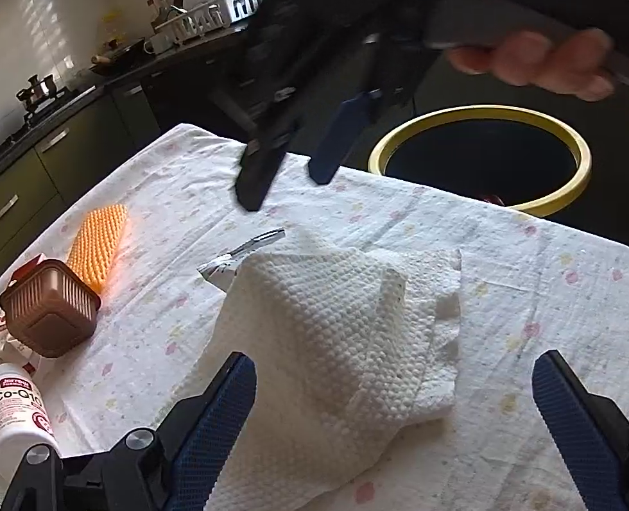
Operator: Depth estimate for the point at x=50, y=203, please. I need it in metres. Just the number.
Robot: 1.289
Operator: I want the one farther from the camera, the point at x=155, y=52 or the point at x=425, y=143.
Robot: point at x=155, y=52
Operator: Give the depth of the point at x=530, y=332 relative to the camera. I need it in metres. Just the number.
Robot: 0.159
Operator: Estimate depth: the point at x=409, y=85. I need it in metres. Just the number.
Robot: 0.191
